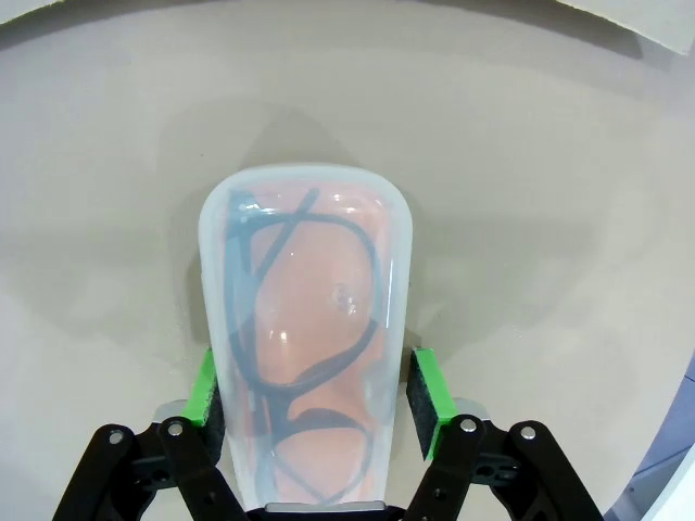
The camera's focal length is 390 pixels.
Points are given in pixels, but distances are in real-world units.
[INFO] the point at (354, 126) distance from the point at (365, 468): 4.9 inches
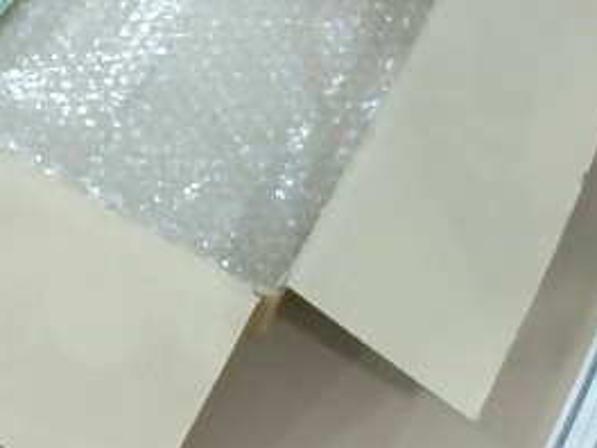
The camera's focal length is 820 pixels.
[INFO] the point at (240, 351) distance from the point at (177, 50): 7.0 inches
